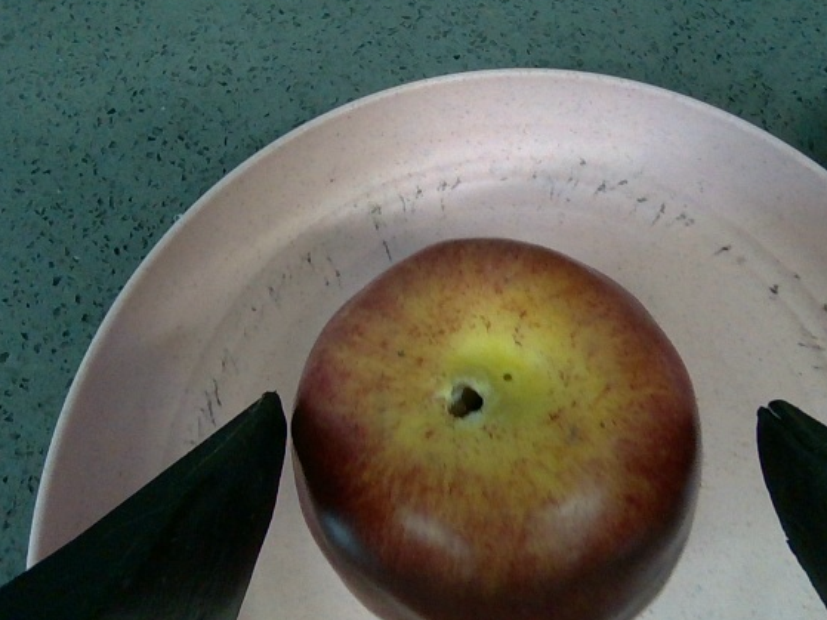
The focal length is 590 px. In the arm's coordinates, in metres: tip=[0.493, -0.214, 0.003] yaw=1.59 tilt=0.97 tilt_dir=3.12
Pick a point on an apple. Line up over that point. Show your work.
Apple: at (494, 428)
Where the gripper would land: (515, 418)
Error right in the image ≈ -0.005 m
Error up in the image ≈ -0.005 m
Image right, in the arm's axes = (cos(yaw), sin(yaw)) = (cos(1.59), sin(1.59)) = (-0.019, 1.000)
Image up, in the arm's axes = (-sin(yaw), cos(yaw)) = (-1.000, -0.019)
Move = error right × image right + error up × image up = -0.005 × (-0.019, 1.000) + (-0.005) × (-1.000, -0.019) = (0.005, -0.005) m
Goal = tip + move = (0.493, -0.214) + (0.005, -0.005) = (0.498, -0.219) m
Distance to move = √(0.005² + (-0.005)²) = 0.007 m
Lined up before the move (within 0.02 m)? 0.007 < 0.02, so yes
